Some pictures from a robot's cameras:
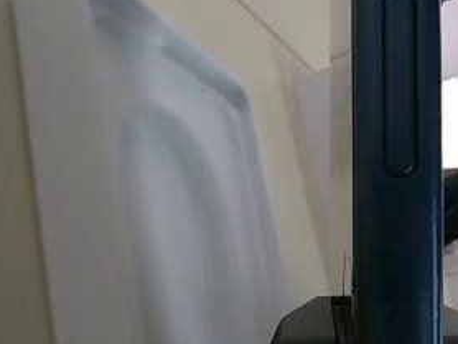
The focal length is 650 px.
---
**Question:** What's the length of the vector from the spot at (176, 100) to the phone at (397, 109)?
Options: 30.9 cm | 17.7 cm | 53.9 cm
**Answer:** 17.7 cm

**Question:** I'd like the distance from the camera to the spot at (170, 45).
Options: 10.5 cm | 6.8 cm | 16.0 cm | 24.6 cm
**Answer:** 24.6 cm

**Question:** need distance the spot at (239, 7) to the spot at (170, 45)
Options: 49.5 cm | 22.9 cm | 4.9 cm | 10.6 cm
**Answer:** 10.6 cm

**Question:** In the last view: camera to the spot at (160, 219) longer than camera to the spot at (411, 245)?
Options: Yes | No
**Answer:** Yes

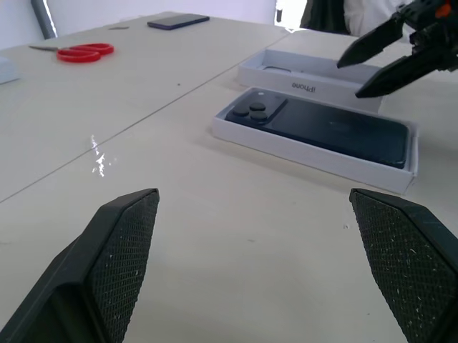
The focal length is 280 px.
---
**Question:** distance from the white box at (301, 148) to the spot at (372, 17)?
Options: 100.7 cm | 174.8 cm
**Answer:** 100.7 cm

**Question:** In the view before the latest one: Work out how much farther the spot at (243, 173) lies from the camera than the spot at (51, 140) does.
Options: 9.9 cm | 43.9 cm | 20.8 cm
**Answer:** 9.9 cm

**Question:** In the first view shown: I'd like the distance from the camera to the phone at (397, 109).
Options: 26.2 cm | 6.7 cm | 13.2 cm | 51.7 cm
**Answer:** 6.7 cm

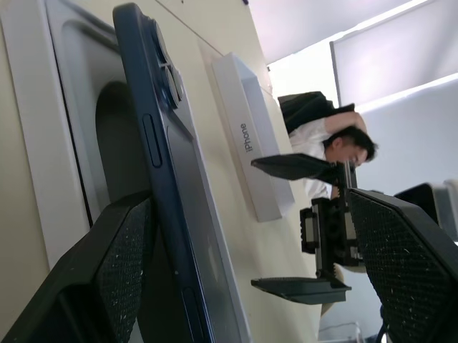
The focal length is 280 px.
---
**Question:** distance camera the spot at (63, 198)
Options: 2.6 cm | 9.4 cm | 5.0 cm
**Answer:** 9.4 cm

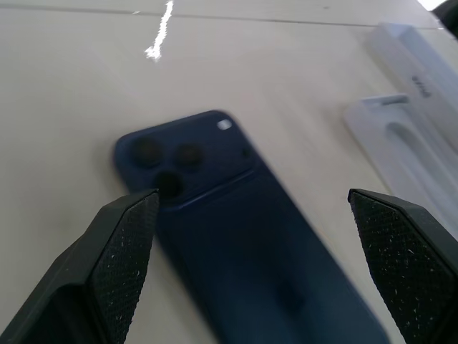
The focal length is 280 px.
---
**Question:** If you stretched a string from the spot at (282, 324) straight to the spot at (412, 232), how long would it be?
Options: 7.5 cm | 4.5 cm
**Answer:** 7.5 cm

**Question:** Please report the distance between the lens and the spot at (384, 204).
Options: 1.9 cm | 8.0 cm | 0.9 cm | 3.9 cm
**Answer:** 8.0 cm

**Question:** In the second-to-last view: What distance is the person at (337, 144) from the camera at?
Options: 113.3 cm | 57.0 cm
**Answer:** 113.3 cm

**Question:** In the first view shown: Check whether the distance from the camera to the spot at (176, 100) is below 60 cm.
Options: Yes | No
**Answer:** Yes

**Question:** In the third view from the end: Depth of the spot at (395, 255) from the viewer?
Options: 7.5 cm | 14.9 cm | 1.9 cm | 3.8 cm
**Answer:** 7.5 cm

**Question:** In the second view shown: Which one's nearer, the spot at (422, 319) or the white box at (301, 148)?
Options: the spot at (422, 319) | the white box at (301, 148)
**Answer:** the spot at (422, 319)

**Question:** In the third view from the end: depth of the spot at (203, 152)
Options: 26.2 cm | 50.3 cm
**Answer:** 26.2 cm

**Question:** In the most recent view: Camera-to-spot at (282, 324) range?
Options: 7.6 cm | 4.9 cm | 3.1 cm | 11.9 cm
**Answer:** 11.9 cm

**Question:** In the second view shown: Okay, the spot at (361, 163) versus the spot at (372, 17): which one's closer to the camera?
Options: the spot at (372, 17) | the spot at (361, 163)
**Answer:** the spot at (361, 163)

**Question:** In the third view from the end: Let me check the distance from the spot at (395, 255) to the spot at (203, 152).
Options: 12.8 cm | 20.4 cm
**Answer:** 20.4 cm

